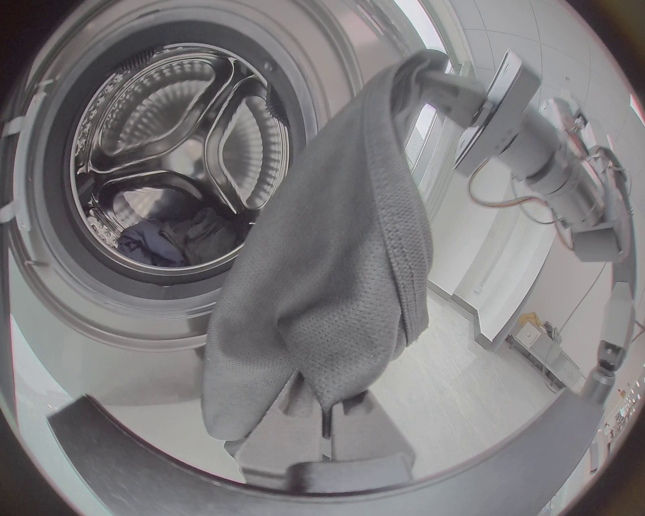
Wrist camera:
By my estimate, the drum located at [181, 242] is 0.9 feet from the camera.
From point [465, 306] to the drum located at [181, 242] it is 8.1 feet.
In this image, the depth of point [467, 244] is roughly 5.0 feet.
Comparing point [301, 117] and point [443, 279], the smaller distance from the camera belongs to point [301, 117].
The camera is separated from point [458, 240] by 5.2 feet.
From point [301, 117] to point [450, 337] it is 5.2 feet.
Along the camera's viewing axis, point [450, 337] is 3.6 feet out.
